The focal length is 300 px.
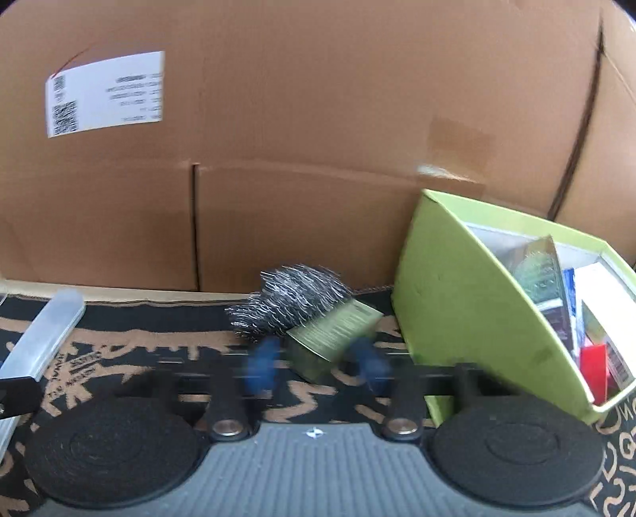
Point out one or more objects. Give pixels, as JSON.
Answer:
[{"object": "green box", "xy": [469, 302]}, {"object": "small olive box", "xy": [329, 334]}, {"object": "scourer", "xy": [289, 302]}]

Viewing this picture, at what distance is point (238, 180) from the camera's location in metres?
0.147

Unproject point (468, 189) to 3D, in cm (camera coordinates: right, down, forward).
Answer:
(10.0, -5.4, 17.4)

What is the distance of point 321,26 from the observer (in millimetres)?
104

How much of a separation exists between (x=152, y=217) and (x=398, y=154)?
0.144m

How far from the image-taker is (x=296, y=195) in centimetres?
15.9

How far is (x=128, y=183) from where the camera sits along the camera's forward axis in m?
0.133

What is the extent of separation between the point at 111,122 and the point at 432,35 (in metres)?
0.174

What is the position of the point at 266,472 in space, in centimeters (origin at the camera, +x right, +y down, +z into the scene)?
(-0.9, 3.6, 4.4)

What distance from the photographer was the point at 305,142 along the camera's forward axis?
14.1 centimetres

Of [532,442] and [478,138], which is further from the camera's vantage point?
[478,138]

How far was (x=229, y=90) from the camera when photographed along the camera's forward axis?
0.386 feet

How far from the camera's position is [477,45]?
0.113 metres

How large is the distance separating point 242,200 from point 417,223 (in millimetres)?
108

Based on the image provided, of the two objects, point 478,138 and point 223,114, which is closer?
point 223,114

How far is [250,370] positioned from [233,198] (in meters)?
0.101

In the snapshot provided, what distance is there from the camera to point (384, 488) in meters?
0.040

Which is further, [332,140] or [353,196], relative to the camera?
[353,196]
